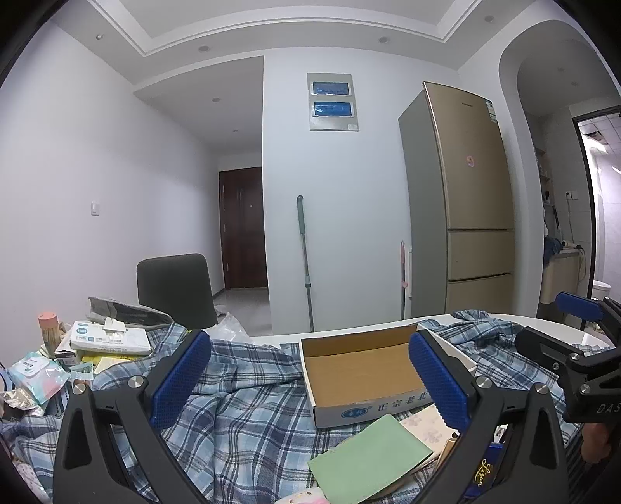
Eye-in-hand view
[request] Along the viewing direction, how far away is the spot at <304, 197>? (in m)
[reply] 1.4 m
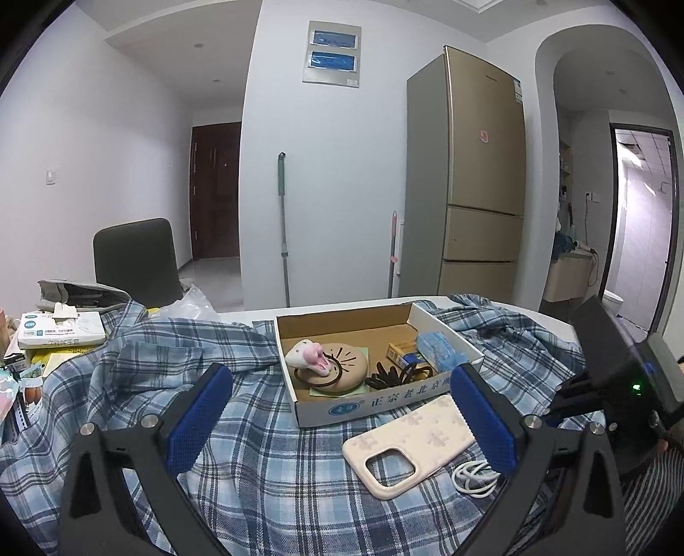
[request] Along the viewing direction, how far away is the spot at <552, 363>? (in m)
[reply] 0.3 m
